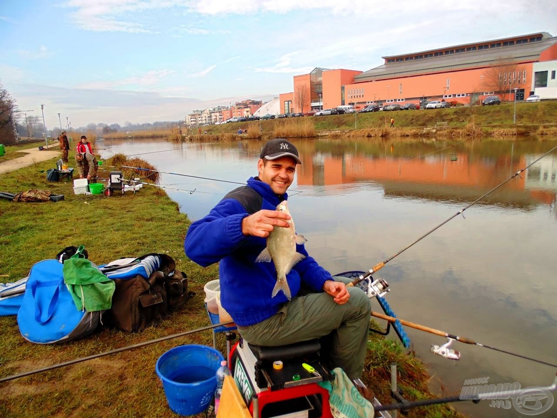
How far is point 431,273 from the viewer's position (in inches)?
244

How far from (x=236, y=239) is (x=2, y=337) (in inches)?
132

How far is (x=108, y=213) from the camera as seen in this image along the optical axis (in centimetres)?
965

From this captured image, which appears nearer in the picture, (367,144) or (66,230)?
(66,230)

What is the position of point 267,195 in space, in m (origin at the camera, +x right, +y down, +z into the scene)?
(-0.08, -0.09, 2.59)

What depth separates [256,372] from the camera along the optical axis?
2170 millimetres

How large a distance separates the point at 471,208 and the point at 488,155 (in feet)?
41.2

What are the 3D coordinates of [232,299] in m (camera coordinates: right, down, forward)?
(-0.28, 0.55, 2.33)

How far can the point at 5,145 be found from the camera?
43438mm

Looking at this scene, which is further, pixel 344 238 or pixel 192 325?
pixel 344 238

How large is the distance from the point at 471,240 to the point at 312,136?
37.2 m

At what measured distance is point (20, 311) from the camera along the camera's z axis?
12.7ft

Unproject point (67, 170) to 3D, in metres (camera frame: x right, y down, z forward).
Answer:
(-8.79, -1.61, 15.87)

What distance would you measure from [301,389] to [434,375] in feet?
7.63

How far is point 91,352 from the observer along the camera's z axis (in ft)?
12.0

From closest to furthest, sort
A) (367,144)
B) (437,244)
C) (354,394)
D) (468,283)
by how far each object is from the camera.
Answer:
(354,394) < (468,283) < (437,244) < (367,144)

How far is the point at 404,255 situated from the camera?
23.1ft

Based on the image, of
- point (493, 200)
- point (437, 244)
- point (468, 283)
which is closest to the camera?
point (468, 283)

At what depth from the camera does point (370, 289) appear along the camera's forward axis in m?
3.36

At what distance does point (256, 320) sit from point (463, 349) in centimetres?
313

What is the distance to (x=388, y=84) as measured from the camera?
2827 inches

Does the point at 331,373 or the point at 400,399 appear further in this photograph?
the point at 400,399

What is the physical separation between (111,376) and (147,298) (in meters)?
0.83
